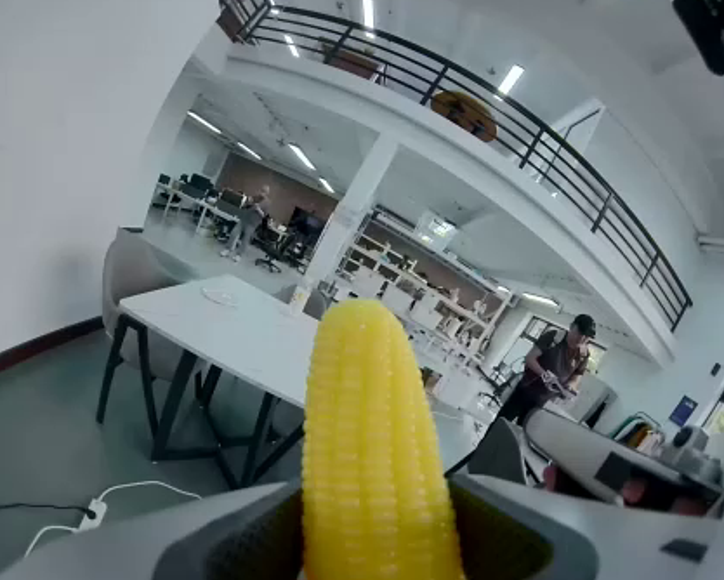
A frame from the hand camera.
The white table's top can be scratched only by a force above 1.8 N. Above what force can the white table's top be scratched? 1.8 N
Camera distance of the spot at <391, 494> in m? Approximately 0.08m.
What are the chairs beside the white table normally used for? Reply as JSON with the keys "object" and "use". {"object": "chair", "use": "sitting on"}
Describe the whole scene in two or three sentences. A yellow ear of corn is held up close to the camera in a bright, open indoor workspace that appears tilted. Behind it are a white table with dark legs, grey chairs, shelves and desks, with a railed upper level above. One person in a dark cap stands on the right, and another person is farther back on the left.
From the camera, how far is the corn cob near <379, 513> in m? Approximately 0.07m.
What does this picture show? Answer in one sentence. It shows a gripper's view of a yellow corn cob in front of a large office or lab space with tables, shelves and a balcony.
